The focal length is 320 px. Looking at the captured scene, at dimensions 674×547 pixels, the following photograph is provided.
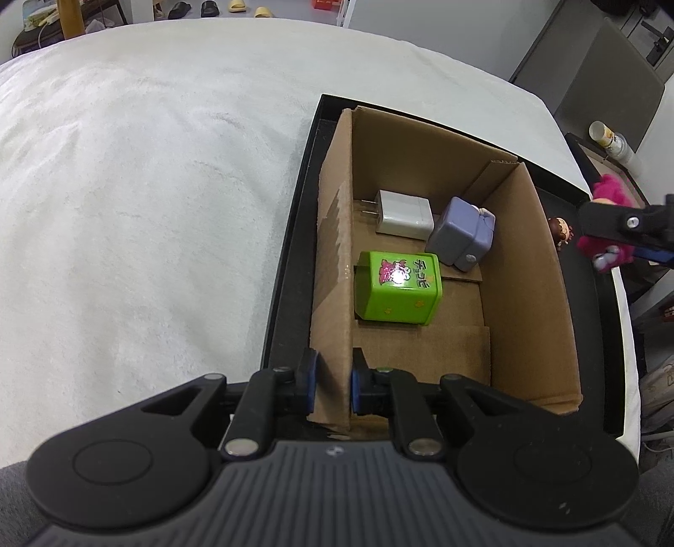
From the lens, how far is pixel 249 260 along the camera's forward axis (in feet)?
0.71

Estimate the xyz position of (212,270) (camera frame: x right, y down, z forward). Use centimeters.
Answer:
(-8.4, -0.8, 20.7)

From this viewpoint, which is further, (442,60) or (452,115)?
(442,60)

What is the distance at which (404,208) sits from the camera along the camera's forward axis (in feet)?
0.75

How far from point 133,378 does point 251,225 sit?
0.456ft

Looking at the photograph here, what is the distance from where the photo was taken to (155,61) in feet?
1.02

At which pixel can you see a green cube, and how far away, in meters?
(398, 293), 0.180 meters

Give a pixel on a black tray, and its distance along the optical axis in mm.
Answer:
(290, 235), 221 mm

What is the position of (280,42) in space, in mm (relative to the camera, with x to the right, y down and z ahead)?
(-79, -359, 364)

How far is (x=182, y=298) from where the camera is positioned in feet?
0.64

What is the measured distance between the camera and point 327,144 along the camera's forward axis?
0.912 ft

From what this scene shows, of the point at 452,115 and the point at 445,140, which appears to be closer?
the point at 445,140

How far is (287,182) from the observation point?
25.0cm

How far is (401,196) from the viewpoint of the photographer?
0.23m

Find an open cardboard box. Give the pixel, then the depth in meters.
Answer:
(332, 260), 0.145 meters

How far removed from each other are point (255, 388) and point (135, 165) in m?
0.25

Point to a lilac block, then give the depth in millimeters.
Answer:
[462,235], 209 millimeters

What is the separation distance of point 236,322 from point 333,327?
92 millimetres

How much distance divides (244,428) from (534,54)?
1673mm

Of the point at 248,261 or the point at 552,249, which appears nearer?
the point at 552,249

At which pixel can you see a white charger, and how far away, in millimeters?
(405, 213), 226 millimeters

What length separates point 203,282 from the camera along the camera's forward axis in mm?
202
